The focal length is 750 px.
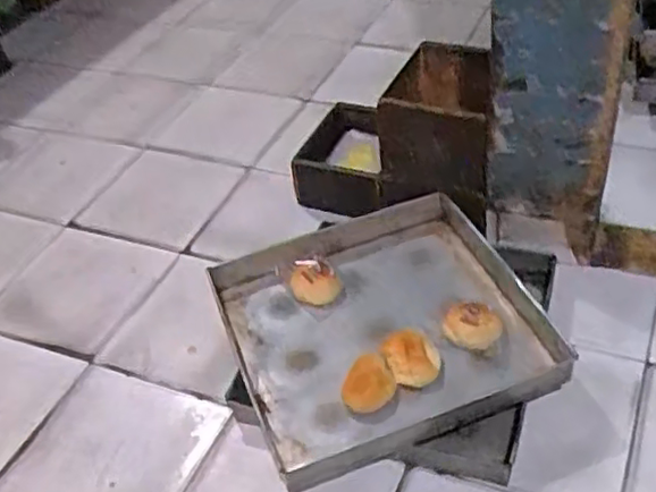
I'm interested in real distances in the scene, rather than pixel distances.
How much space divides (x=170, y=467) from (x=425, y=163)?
688 mm

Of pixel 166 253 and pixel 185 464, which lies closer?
pixel 185 464

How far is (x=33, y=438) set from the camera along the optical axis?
1.26 m

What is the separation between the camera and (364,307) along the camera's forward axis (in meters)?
1.25

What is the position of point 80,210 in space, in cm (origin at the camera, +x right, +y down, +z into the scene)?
(-54.3, -7.8, 166.5)

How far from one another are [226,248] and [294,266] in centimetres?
23.6

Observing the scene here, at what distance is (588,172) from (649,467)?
0.50 metres

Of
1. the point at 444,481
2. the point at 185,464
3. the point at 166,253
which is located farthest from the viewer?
the point at 166,253

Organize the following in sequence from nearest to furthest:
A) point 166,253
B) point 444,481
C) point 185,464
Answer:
1. point 444,481
2. point 185,464
3. point 166,253

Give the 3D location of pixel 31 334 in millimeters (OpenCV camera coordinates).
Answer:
(-557, 168, 1426)

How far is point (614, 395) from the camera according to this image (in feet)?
3.68

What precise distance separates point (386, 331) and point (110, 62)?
1354mm

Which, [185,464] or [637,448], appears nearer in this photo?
[637,448]

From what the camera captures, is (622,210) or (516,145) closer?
(516,145)

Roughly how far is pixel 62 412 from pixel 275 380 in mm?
400

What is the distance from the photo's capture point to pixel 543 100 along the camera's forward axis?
1179mm

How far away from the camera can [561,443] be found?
1.08m

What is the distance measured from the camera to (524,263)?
1354mm

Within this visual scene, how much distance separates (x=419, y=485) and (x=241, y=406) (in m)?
0.31

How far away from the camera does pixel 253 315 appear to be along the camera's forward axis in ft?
4.18

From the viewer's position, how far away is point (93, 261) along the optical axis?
158.0 centimetres

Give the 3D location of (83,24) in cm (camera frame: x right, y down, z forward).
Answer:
(-71.2, -64.6, 222.9)

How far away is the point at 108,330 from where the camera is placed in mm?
1391
